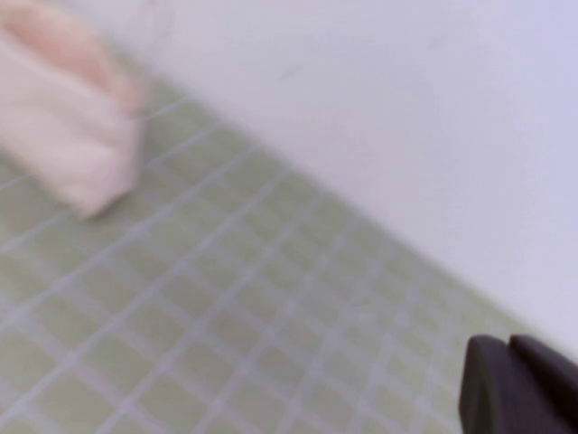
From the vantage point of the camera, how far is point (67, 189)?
0.437 m

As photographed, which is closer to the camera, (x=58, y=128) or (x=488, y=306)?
(x=58, y=128)

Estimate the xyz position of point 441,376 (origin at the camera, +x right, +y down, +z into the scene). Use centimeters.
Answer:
(14.2, 13.7, 51.0)

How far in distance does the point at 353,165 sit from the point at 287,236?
0.124 metres

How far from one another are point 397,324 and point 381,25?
0.945 feet

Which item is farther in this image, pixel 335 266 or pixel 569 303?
pixel 569 303

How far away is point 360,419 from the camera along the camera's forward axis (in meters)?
0.437

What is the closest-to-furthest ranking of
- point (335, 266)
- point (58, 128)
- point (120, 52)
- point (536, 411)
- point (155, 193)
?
point (536, 411) < point (58, 128) < point (155, 193) < point (335, 266) < point (120, 52)

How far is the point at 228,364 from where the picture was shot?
0.418 metres

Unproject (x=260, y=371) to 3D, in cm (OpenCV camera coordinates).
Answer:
(-2.1, 11.1, 42.6)

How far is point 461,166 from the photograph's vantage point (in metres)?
0.566

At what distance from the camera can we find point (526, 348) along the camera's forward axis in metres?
0.107

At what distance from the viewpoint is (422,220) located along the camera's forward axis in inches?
24.13

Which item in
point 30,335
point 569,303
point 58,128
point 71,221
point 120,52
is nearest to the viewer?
point 30,335

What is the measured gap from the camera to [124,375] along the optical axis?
375 millimetres

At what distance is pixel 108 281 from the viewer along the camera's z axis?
16.61 inches

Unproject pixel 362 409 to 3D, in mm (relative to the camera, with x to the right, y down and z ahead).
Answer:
(61, 146, 445)

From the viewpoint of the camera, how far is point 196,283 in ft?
1.503

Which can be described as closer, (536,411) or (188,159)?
(536,411)

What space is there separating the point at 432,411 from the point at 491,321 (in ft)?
0.550

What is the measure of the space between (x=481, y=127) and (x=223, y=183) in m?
0.262

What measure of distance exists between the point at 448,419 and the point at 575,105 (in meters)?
0.301

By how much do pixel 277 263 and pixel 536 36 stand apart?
11.97 inches
